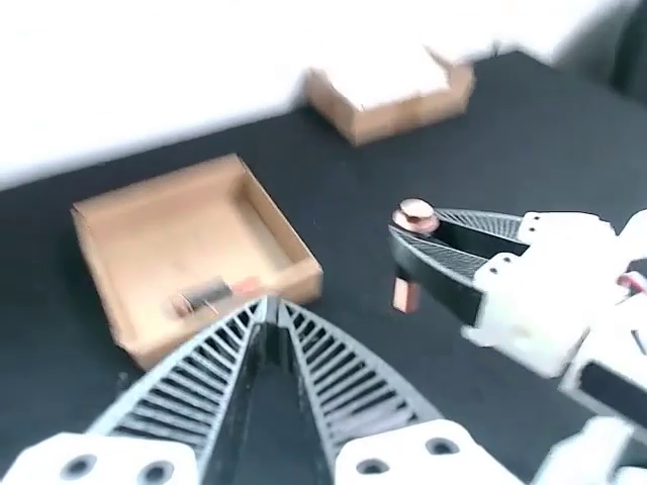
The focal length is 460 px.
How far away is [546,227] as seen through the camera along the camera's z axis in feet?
0.696

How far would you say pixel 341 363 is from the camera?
0.096 m

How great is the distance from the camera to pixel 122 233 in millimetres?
419

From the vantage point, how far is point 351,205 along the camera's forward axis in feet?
1.545

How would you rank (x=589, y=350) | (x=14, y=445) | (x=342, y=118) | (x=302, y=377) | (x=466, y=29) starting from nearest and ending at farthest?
(x=302, y=377) → (x=589, y=350) → (x=14, y=445) → (x=342, y=118) → (x=466, y=29)

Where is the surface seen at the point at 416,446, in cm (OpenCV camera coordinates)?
(1.5, 3.3, 7.4)

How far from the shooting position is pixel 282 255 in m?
0.424

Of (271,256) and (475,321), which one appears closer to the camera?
(475,321)

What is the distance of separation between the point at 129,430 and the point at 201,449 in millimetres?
13

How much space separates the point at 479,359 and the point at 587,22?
782mm

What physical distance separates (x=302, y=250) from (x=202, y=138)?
22.4 cm

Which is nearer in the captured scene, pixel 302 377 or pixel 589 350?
pixel 302 377

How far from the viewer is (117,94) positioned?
18.63 inches

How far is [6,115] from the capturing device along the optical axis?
429 mm

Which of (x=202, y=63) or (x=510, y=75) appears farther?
(x=510, y=75)

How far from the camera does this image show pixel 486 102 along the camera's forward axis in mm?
609

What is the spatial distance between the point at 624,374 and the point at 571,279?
3.9cm

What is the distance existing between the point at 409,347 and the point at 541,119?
387mm

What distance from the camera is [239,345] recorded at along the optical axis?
0.104m

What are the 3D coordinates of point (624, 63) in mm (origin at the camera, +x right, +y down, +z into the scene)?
(523, -311, 795)

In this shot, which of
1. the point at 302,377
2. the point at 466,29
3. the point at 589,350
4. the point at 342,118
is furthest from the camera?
the point at 466,29

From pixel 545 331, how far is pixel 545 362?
13 mm

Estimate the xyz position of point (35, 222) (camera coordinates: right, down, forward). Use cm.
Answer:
(-27.8, -1.8, 44.1)
